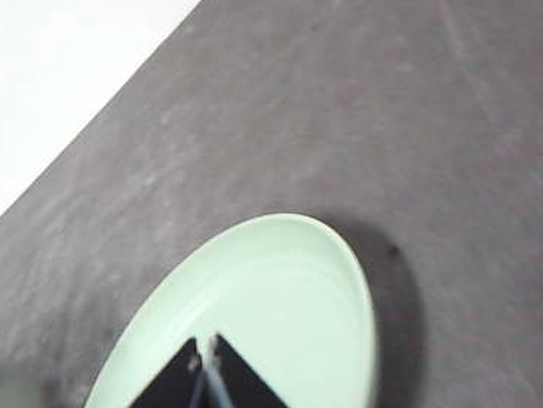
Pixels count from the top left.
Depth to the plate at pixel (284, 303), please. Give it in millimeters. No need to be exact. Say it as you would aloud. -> three hundred thirty millimetres
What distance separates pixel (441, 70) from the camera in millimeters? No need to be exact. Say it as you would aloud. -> three hundred fifty-five millimetres
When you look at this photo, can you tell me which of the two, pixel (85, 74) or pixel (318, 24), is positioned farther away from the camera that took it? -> pixel (85, 74)
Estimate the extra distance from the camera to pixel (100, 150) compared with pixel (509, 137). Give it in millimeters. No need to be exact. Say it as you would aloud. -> four hundred thirty-nine millimetres
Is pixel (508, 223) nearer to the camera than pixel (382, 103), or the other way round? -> pixel (508, 223)
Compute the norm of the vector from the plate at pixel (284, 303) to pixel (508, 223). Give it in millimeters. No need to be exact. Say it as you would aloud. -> one hundred thirteen millimetres
